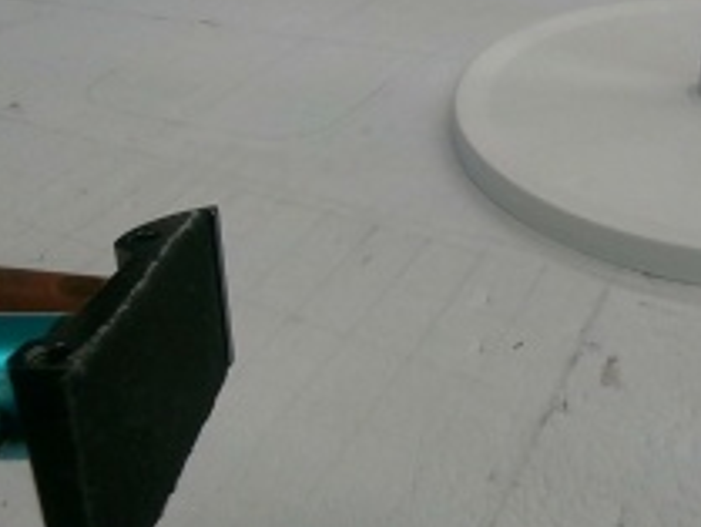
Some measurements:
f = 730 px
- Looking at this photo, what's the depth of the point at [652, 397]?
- Approx. 0.173 metres
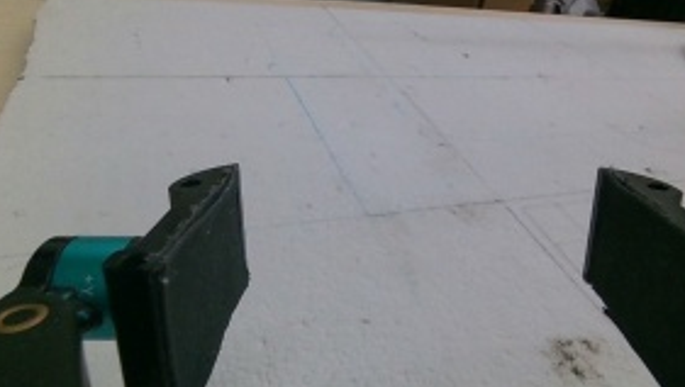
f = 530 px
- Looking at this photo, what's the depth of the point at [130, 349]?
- Approx. 0.069 metres
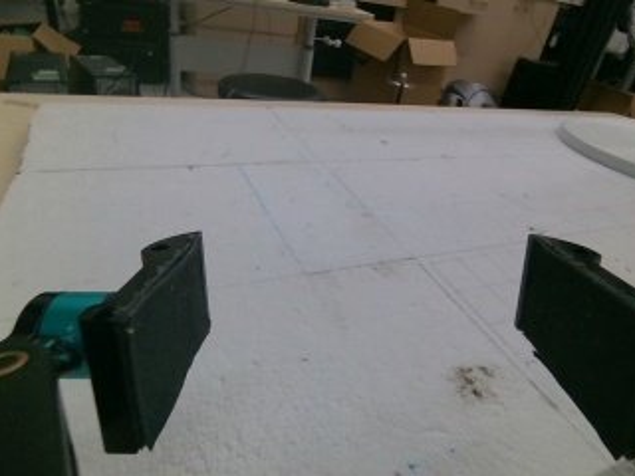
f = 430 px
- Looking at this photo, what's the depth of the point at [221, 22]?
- Approx. 2.058 metres
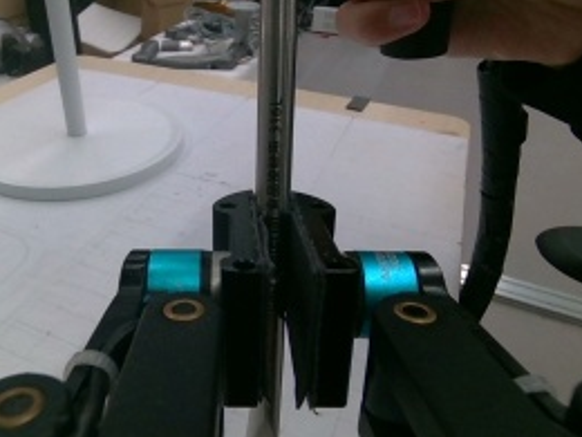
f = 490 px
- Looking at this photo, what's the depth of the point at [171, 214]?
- Approx. 0.375 metres
